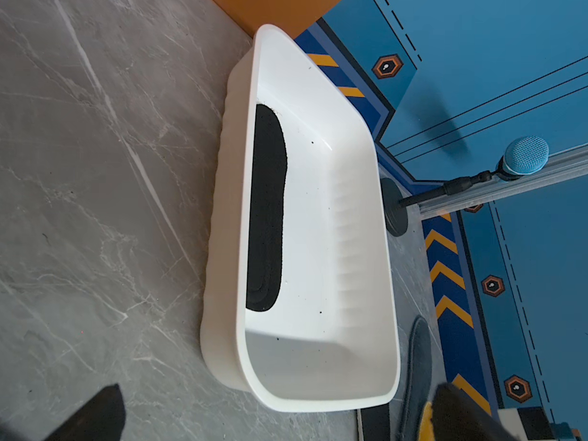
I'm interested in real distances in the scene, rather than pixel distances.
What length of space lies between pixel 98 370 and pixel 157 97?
21.8 cm

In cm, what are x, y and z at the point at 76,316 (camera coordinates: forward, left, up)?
(20.0, 14.0, -5.8)

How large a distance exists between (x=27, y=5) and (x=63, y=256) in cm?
17.5

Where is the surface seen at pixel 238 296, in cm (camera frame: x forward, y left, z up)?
(21.4, 3.8, -4.8)

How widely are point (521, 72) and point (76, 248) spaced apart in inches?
25.36

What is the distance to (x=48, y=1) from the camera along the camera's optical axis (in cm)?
23.8

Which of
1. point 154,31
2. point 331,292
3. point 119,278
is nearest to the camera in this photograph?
point 119,278

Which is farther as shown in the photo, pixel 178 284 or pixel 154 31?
pixel 154 31

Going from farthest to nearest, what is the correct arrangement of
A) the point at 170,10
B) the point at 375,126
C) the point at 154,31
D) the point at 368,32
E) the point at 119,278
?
1. the point at 375,126
2. the point at 368,32
3. the point at 170,10
4. the point at 154,31
5. the point at 119,278

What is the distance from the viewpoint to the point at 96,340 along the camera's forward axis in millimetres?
206

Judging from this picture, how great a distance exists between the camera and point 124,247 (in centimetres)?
23.5

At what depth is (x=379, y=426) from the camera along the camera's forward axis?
424 millimetres

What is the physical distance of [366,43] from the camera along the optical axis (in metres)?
0.479

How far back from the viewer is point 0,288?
0.176m

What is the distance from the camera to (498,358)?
2.270 ft

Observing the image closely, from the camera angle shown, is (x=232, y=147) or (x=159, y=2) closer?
(x=232, y=147)

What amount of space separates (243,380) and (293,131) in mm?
318

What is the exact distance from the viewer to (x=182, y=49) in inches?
13.11

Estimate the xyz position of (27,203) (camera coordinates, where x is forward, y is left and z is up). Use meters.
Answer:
(0.195, 0.169, 0.010)

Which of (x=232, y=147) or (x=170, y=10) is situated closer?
(x=232, y=147)

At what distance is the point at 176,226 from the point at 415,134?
21.25 inches

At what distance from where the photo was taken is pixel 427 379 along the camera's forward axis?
22.79 inches

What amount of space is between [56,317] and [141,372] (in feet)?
0.219
